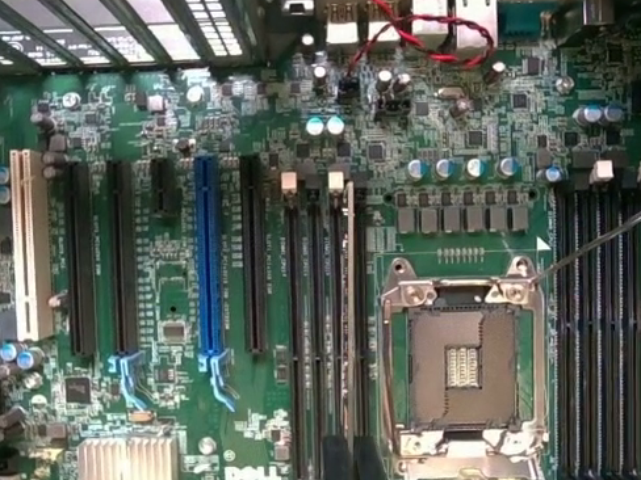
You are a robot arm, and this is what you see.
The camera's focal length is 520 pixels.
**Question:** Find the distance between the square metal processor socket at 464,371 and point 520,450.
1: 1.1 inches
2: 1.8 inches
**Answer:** 2

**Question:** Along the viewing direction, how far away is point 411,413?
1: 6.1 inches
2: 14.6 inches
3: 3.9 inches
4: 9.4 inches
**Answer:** 4

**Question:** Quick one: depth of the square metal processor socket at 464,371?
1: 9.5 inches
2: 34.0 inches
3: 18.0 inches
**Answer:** 1

